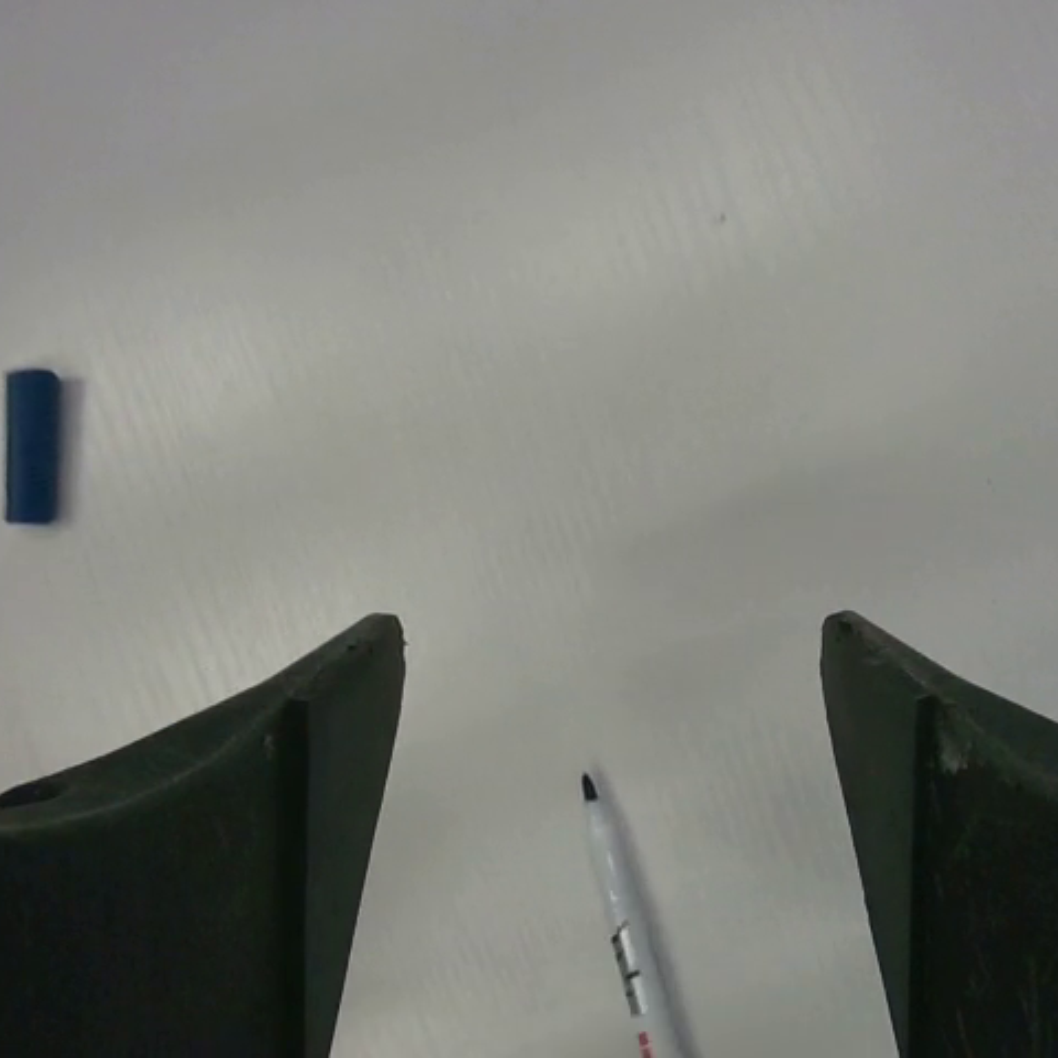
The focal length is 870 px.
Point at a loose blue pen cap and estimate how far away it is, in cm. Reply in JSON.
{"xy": [31, 448], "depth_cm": 22.9}
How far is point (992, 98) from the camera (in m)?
0.218
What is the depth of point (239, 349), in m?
0.232
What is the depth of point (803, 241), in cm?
22.2
